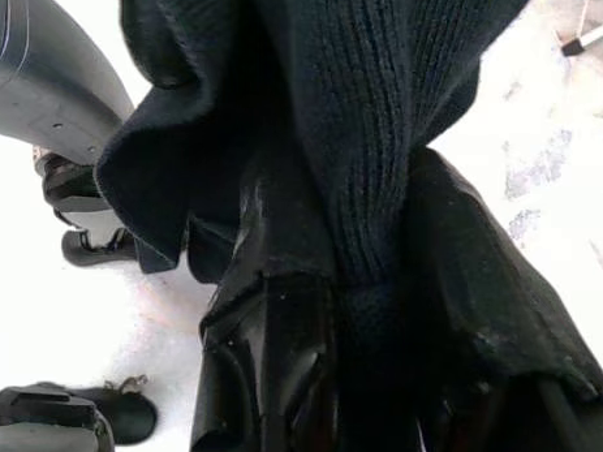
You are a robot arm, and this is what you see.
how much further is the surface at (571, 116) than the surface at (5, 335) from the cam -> The surface at (571, 116) is 23.1 centimeters farther back.
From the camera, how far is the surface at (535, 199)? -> Close to 84.4 centimeters.
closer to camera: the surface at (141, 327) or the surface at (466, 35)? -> It's the surface at (466, 35).
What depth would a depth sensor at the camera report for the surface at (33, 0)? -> It's 26.0 centimeters away.
